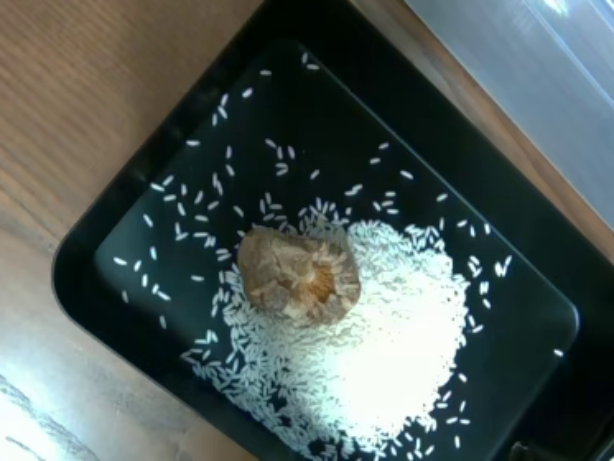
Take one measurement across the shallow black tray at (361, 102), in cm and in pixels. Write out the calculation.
Actual size ≈ 28.2 cm
Opposite edges: (163, 125), (587, 449)
Size in pixels = √((587 - 163)² + (449 - 125)²) = 534 px
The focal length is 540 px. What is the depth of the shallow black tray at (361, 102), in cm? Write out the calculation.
Distance from the camera = focal length · actual size / size in pixels = 540 · 28.2 / 534 = 28.5 cm
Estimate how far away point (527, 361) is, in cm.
31.4
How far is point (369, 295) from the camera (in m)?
0.29
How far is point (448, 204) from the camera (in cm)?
29.6
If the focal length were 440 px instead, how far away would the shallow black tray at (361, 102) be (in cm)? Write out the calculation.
Distance from the camera = focal length · actual size / size in pixels = 440 · 28.2 / 534 = 23.2 cm
